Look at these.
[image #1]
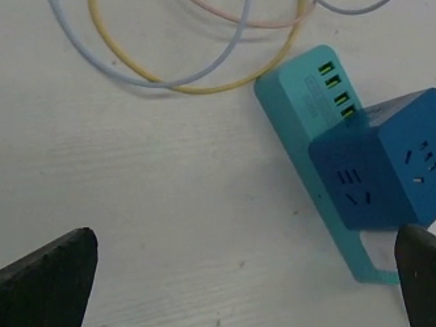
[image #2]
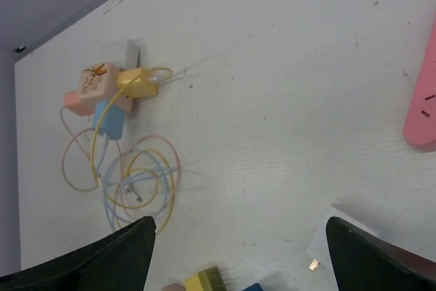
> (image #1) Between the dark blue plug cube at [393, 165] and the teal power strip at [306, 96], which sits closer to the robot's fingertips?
The dark blue plug cube.
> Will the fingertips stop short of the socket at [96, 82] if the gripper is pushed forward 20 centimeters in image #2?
Yes.
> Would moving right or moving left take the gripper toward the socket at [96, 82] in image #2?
Left.
